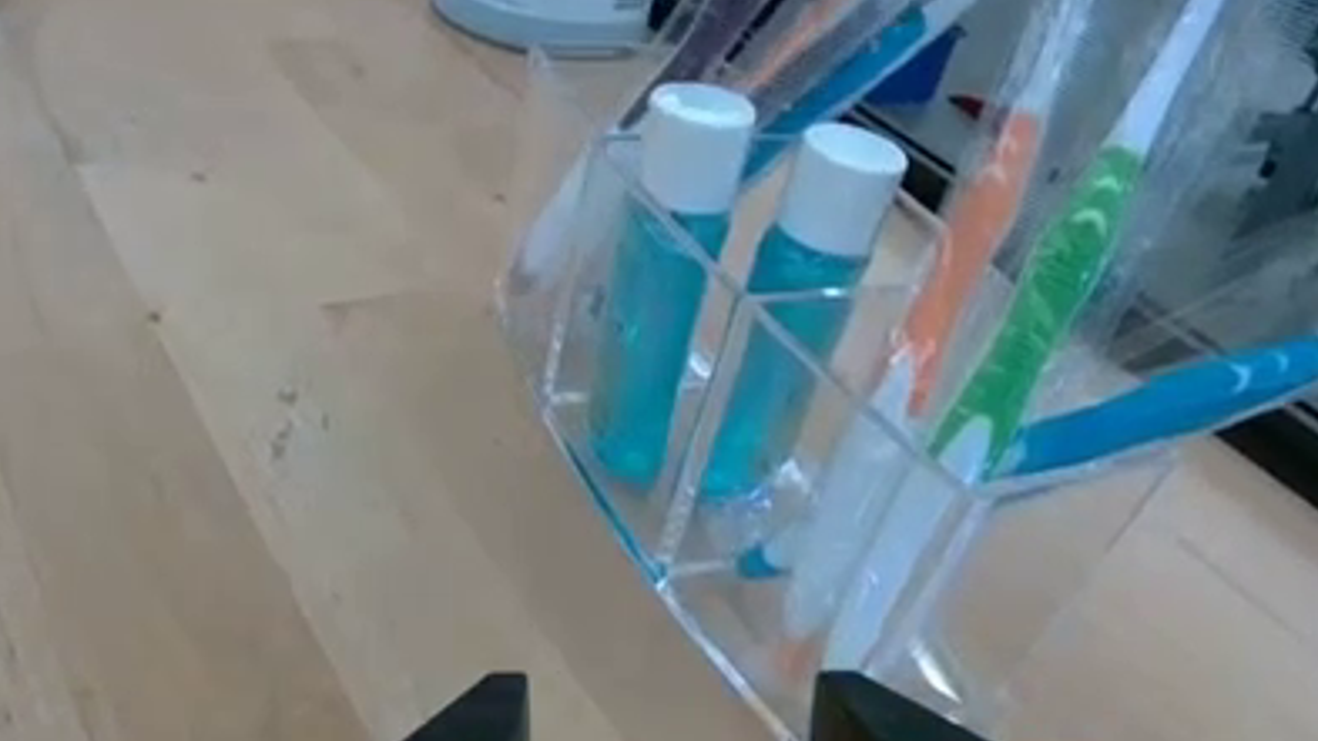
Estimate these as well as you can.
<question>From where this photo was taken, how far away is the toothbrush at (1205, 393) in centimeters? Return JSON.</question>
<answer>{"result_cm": 18.2}</answer>
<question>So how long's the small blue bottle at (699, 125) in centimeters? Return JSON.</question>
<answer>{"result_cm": 9.3}</answer>
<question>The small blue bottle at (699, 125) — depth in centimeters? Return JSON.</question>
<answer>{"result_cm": 21.8}</answer>
